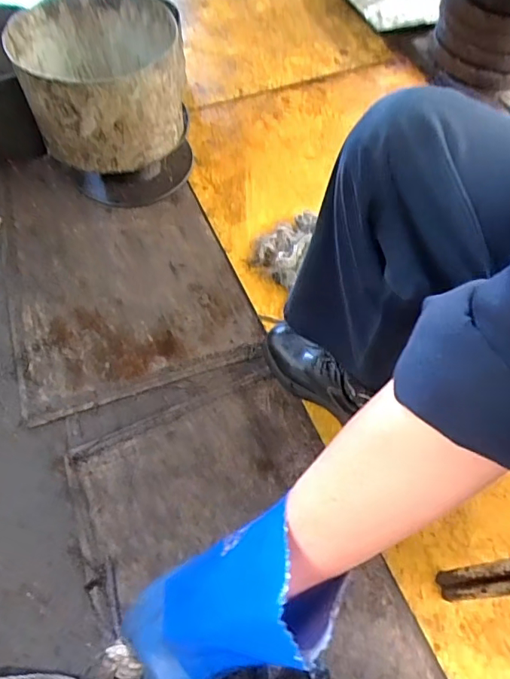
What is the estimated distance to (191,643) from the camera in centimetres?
30.6

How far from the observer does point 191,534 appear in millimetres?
687

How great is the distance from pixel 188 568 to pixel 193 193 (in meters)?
0.82

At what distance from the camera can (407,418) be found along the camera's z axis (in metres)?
0.27

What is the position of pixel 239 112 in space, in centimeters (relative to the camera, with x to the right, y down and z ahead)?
(-3.7, -53.1, 114.4)

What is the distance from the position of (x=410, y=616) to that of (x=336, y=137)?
0.92 m

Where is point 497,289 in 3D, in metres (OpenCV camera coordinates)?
(0.118, -0.024, 0.241)

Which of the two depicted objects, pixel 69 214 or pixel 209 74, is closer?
pixel 69 214

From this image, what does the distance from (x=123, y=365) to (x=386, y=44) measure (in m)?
1.05

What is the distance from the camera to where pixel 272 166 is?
106.6 cm

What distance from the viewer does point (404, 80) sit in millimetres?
1176

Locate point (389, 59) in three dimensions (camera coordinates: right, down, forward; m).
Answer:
(0.326, -0.682, 1.198)

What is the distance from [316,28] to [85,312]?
101.7 centimetres

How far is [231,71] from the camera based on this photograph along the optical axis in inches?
48.46

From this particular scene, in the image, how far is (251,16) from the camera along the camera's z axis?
4.681 ft

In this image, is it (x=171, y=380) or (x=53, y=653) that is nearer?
(x=53, y=653)

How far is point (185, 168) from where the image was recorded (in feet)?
3.49

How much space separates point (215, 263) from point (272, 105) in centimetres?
48.0

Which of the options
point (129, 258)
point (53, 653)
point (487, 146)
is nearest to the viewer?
point (487, 146)

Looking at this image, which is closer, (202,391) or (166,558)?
(166,558)

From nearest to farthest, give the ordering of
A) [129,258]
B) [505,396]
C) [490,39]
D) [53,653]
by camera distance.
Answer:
[505,396], [53,653], [129,258], [490,39]

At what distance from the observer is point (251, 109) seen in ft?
3.77

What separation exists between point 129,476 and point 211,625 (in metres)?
0.46
